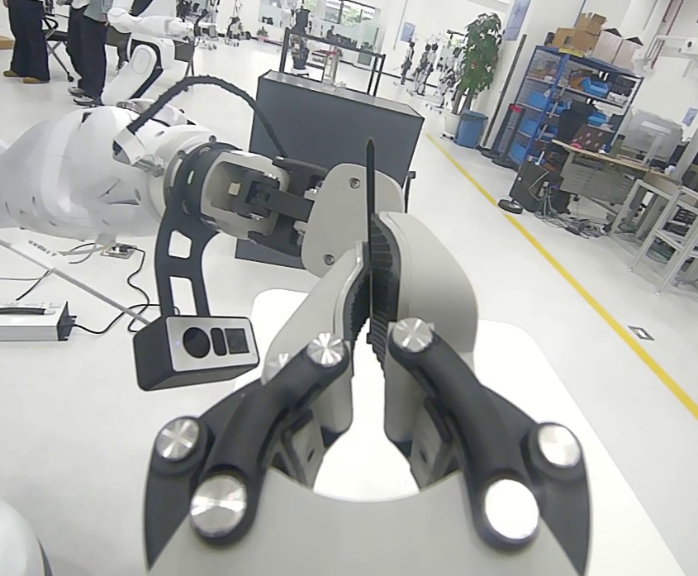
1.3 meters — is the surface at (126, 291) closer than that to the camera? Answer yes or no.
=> No
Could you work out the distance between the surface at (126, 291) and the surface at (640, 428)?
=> Approximately 2.29 meters
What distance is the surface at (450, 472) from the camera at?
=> Approximately 0.08 meters
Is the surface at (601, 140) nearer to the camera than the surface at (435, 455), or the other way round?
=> The surface at (435, 455)
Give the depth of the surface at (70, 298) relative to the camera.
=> Approximately 1.54 meters
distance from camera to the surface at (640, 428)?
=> Approximately 1.72 meters
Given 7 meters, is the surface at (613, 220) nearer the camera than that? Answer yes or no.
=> Yes
